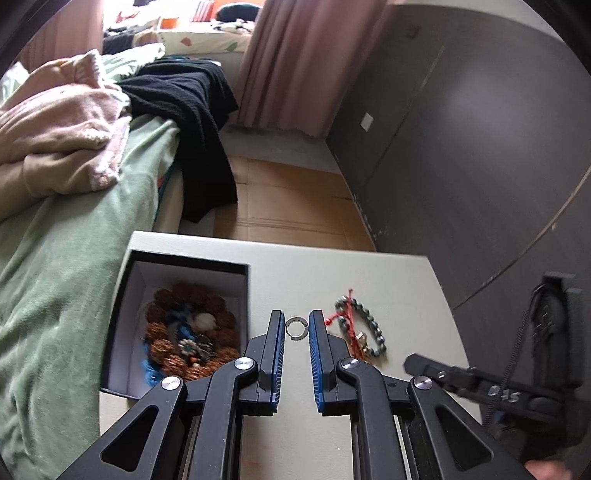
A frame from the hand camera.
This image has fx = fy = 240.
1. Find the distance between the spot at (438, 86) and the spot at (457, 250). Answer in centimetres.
63.9 cm
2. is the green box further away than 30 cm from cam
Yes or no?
I don't see any green box in this image.
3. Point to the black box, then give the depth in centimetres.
(185, 264), 18.1 cm
